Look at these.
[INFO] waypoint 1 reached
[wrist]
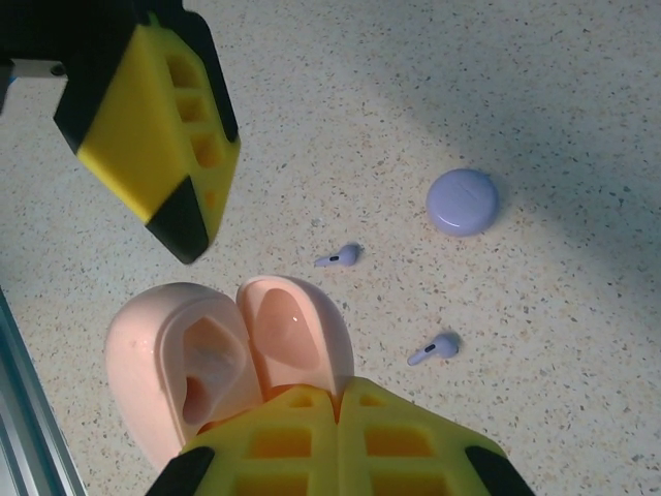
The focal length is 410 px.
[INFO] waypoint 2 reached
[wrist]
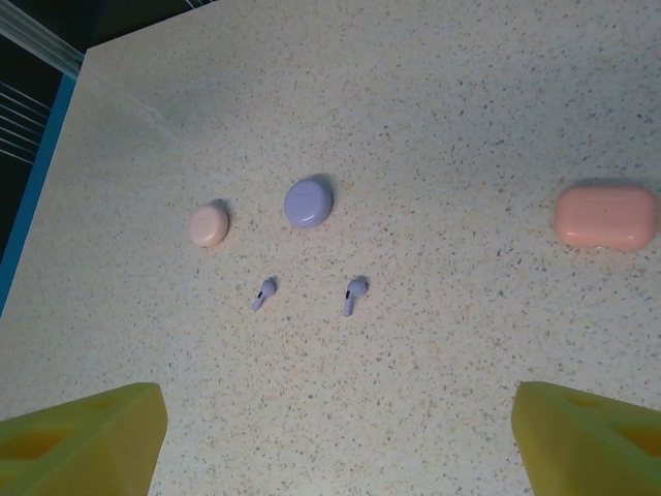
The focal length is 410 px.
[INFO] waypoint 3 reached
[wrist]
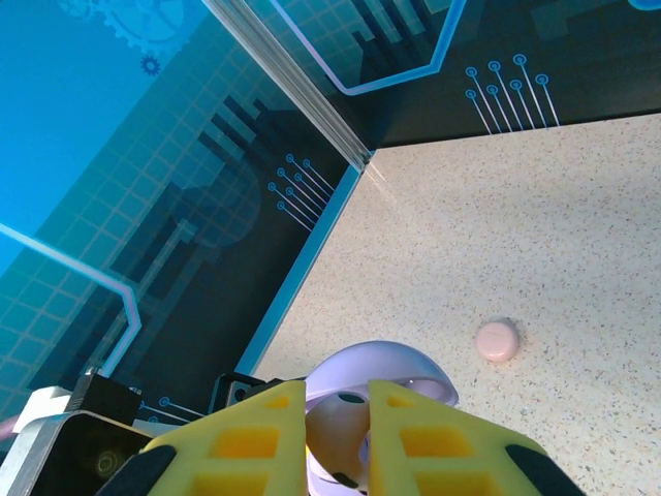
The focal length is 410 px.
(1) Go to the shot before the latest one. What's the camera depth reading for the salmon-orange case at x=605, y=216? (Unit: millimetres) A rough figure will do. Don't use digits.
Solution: two hundred seventy millimetres
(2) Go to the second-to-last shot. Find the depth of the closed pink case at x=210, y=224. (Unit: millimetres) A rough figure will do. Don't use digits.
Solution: four hundred thirty-nine millimetres
